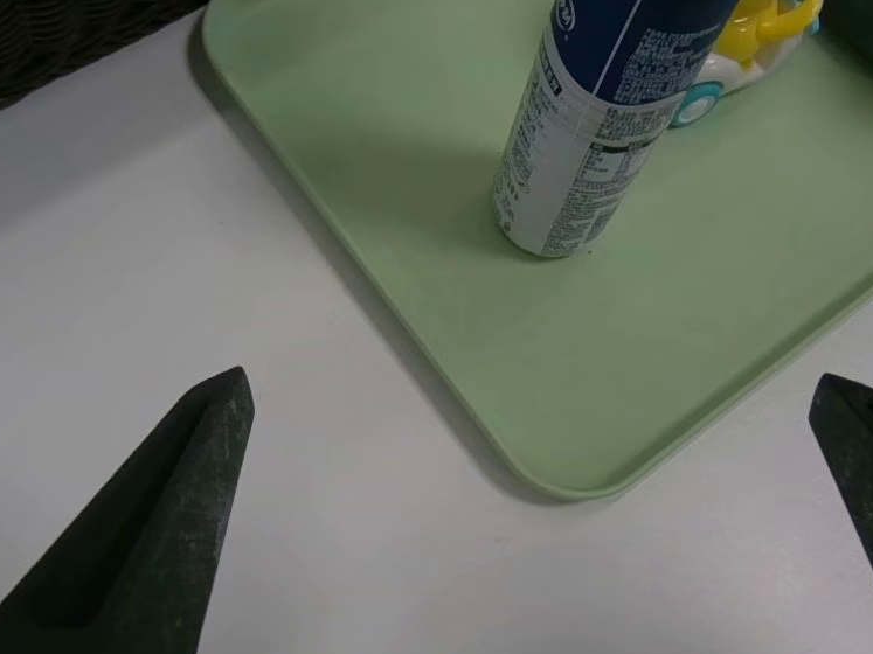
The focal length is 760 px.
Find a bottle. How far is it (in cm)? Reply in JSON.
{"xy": [587, 127], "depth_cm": 23.4}
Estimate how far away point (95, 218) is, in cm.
29.4
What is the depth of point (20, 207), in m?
0.291
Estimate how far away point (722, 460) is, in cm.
30.6
